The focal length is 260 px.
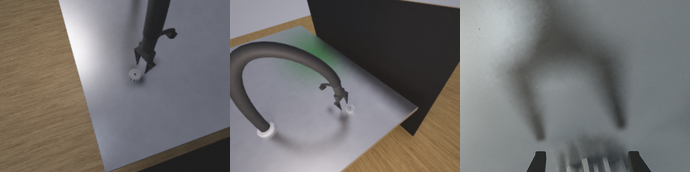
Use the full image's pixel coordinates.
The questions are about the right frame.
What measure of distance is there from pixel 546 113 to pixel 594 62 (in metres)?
0.040

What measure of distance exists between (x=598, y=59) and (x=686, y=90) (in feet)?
0.182

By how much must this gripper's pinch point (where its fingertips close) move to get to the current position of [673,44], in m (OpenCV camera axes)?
(0.041, -0.061, -0.028)

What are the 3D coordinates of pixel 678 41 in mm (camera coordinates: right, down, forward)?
(49, -21, 125)

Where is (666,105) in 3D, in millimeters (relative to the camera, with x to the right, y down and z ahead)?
(53, 11, 149)

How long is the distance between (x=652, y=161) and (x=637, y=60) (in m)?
0.086

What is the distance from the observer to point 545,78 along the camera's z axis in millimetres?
129

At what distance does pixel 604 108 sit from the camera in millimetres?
145

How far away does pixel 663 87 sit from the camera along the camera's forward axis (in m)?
0.141

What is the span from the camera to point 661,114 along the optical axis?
0.502 ft

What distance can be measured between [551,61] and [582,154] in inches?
2.87

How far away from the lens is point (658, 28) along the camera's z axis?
4.70 inches

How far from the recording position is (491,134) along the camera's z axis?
0.148 m

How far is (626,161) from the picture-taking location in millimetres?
177

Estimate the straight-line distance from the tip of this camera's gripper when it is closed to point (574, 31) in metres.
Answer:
0.076

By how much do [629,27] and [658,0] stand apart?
0.016 metres

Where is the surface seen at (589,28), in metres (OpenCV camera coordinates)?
(0.006, -0.026, 0.115)

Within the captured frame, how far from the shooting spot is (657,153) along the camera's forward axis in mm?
175

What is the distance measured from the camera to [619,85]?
0.448ft
